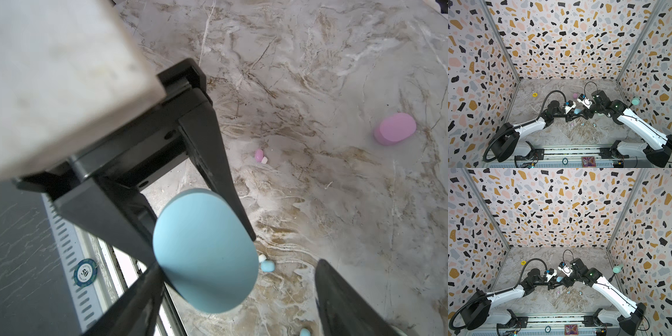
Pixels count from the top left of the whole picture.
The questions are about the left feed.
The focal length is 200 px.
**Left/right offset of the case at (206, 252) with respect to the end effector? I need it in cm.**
left 1.4cm

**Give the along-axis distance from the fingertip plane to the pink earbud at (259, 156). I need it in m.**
0.246m

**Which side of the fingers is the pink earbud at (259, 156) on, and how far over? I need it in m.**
right 0.037m

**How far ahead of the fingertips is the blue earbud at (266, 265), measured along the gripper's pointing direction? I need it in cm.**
13.6cm

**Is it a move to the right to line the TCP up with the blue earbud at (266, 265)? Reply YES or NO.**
YES

